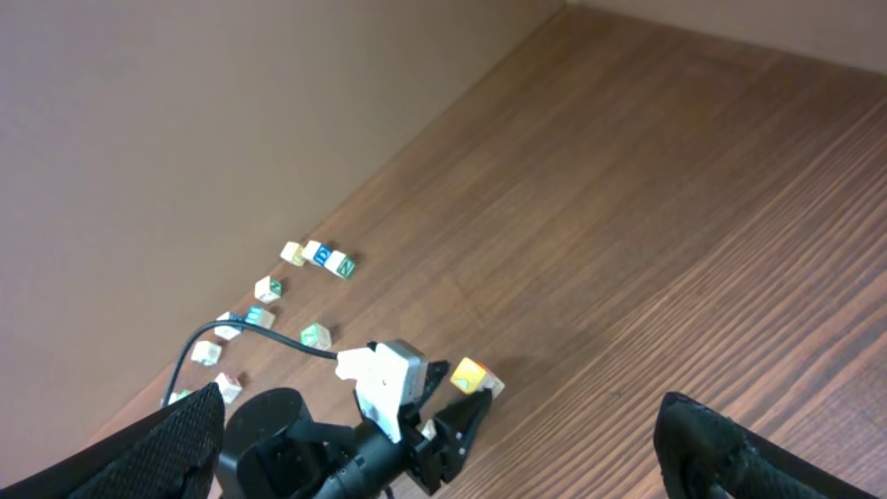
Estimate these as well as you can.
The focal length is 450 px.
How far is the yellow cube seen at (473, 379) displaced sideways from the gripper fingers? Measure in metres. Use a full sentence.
Centering the tool tip on the yellow cube seen at (473, 379) calls for a sideways translation of 0.032 m to the right.
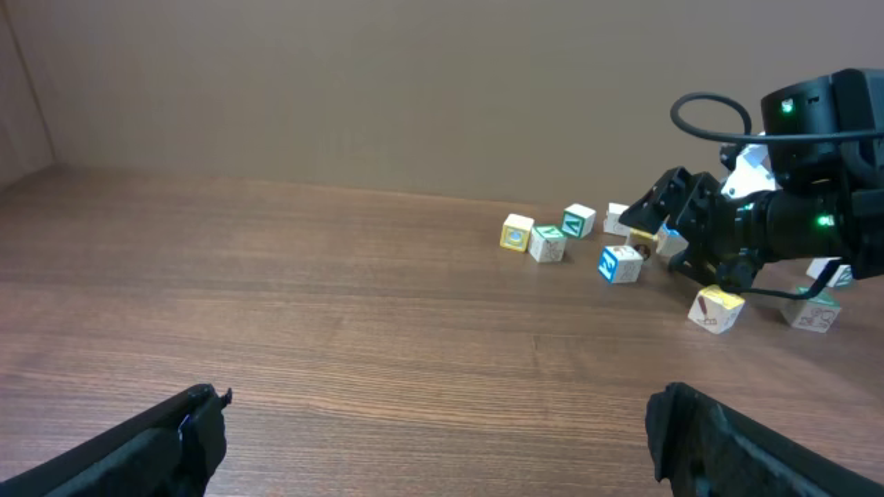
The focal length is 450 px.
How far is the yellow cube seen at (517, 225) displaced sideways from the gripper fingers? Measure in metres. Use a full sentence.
Centering the tool tip on the yellow cube seen at (517, 225) calls for a sideways translation of 0.085 m to the right.
